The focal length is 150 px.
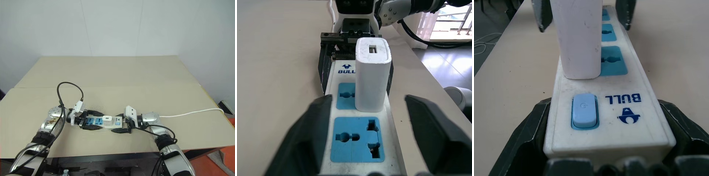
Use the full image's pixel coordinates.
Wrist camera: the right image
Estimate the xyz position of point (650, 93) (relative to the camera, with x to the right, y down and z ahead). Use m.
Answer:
(0.032, 0.003, 0.077)

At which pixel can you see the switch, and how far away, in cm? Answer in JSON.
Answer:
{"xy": [584, 110], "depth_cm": 6.9}

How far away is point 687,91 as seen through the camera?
13.2 cm

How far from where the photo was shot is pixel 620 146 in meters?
0.060

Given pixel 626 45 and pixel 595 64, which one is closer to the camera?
pixel 595 64

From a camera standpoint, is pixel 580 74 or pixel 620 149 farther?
pixel 580 74

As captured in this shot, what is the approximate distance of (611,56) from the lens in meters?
0.100

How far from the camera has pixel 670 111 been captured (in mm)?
72

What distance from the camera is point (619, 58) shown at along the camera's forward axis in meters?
0.100

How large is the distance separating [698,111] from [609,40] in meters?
0.094

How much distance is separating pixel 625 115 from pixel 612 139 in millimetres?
13

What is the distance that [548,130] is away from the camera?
64mm

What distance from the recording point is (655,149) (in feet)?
0.200

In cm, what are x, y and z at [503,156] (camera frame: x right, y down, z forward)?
(-3.2, 2.6, 5.4)

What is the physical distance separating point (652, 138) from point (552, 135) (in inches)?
1.69

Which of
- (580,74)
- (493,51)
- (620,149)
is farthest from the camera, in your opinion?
(493,51)

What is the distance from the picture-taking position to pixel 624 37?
122 mm
